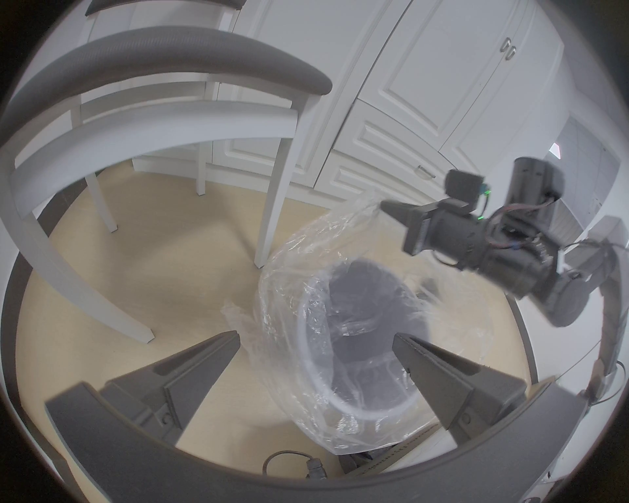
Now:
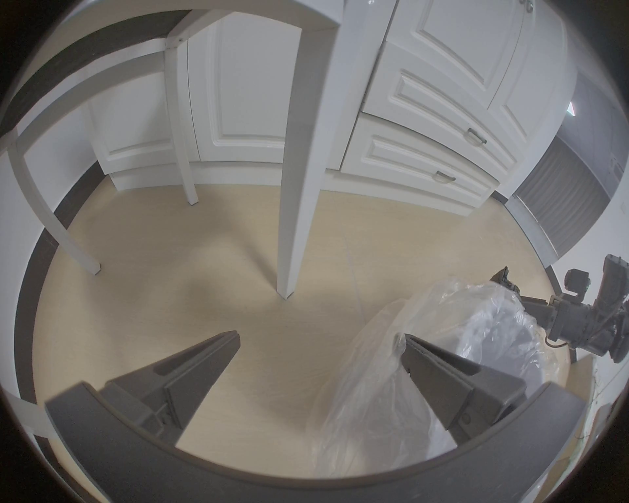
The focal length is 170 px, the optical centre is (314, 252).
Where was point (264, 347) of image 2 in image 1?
[239, 295]
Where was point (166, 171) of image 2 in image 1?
[182, 165]
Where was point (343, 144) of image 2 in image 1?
[317, 170]
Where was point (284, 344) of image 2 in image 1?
[253, 296]
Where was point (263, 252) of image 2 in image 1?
[248, 237]
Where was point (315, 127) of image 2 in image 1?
[282, 173]
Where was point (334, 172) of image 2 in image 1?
[309, 189]
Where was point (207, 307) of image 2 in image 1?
[204, 265]
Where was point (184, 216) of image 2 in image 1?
[192, 202]
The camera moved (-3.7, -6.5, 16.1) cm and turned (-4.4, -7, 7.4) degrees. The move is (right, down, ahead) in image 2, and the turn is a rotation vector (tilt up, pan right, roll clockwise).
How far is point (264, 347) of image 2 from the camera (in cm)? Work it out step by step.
Same point in image 1: (239, 295)
Lens distortion: too large to triangulate
Depth by eye ≈ 25.9 cm
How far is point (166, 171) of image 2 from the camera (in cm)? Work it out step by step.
Same point in image 1: (182, 165)
Lens distortion: too large to triangulate
Depth by eye ≈ 39.0 cm
